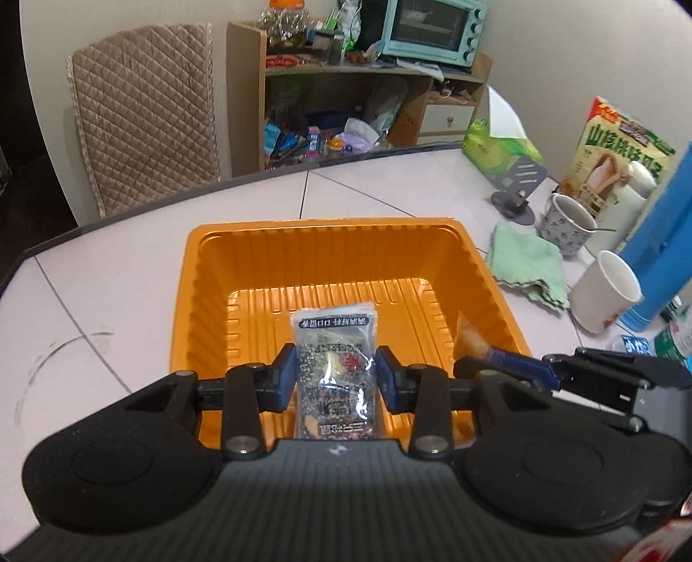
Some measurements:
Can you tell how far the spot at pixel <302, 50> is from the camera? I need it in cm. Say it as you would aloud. Eighty-two centimetres
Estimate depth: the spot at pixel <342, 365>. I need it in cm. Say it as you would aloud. Fifteen centimetres
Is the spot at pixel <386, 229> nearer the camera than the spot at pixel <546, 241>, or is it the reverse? The spot at pixel <386, 229>
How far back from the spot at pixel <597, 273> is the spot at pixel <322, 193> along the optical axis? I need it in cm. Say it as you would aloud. Fourteen centimetres
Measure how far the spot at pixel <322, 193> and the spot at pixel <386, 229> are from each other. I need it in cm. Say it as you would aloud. Sixteen centimetres
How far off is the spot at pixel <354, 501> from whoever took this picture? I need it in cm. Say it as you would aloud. Five centimetres
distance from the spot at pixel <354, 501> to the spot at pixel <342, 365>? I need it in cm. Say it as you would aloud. Ten centimetres
